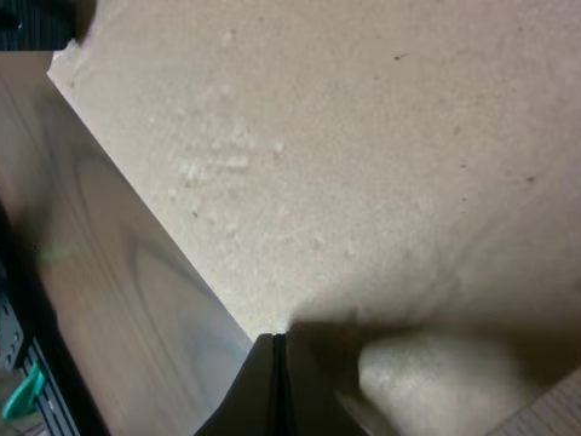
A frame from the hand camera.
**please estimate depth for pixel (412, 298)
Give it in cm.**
Depth: 7.9 centimeters.

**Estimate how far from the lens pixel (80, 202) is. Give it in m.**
Estimated at 0.350 meters.

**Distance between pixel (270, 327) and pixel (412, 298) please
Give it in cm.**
Just about 3.6 centimeters.

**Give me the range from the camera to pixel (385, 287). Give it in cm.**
Maybe 8.2 centimeters.

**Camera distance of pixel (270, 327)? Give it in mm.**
The depth is 97 millimeters.

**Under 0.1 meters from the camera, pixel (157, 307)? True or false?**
False.

